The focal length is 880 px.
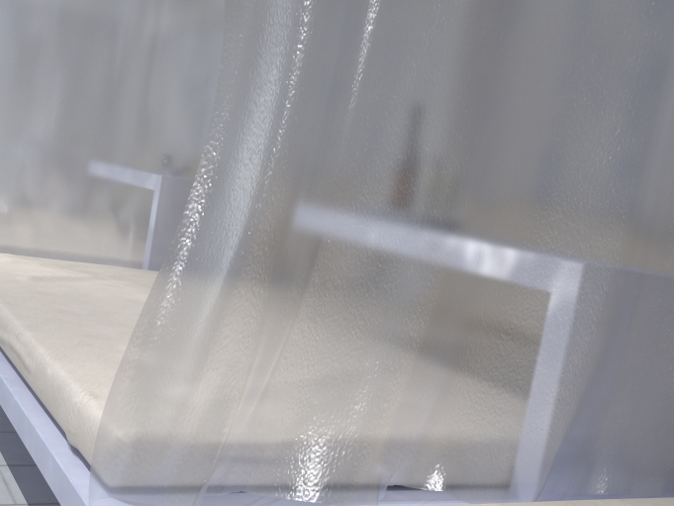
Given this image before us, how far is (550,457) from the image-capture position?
145 cm

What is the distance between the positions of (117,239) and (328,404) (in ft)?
7.31

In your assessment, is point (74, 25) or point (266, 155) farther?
point (74, 25)

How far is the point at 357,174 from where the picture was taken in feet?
4.06

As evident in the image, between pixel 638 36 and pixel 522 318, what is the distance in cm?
48

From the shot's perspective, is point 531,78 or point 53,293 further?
point 53,293

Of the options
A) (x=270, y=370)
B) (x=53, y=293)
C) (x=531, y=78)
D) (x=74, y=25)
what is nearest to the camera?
(x=270, y=370)

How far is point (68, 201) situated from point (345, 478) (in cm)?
226

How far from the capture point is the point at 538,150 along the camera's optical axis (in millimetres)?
1406

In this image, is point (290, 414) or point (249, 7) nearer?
point (249, 7)

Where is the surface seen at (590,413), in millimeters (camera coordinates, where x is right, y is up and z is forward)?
(441, -280, 1534)

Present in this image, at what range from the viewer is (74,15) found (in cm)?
313

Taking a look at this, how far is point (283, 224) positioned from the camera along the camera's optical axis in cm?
114

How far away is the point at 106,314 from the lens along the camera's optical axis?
2164 millimetres

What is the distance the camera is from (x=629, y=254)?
4.77ft

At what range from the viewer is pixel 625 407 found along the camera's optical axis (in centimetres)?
162

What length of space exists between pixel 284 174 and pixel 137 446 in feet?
1.34

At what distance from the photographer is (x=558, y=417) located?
4.74 feet

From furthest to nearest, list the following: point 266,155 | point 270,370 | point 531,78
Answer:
1. point 531,78
2. point 270,370
3. point 266,155

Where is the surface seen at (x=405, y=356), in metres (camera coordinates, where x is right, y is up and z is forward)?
(0.10, -0.15, 1.27)

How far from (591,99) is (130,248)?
2.25 metres

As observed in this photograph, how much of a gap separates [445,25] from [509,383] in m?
0.58

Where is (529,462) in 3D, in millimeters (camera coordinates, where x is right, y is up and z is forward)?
(315, -345, 1437)
